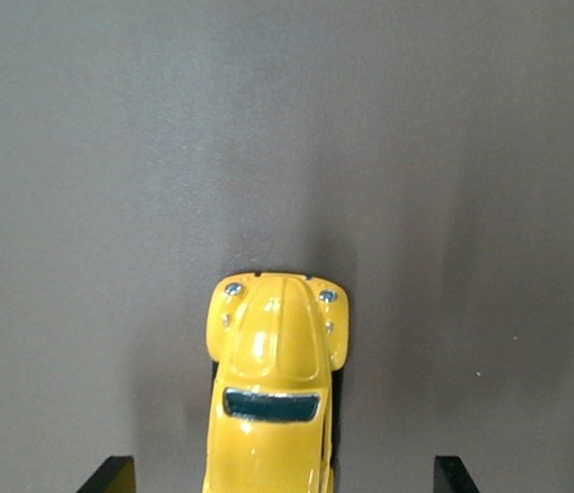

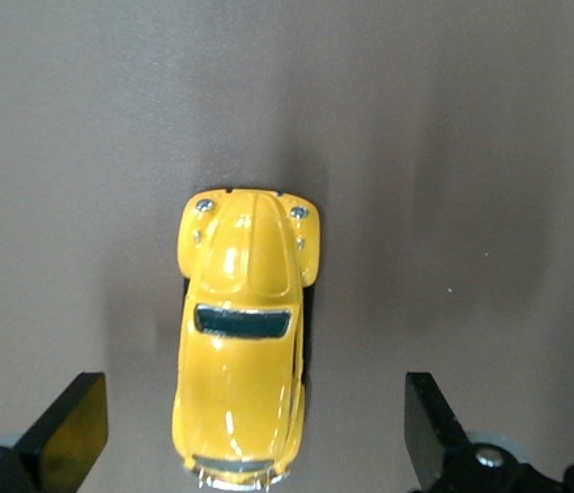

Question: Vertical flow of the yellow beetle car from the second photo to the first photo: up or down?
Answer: Down.

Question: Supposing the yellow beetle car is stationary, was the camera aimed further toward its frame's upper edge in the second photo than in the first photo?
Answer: No.

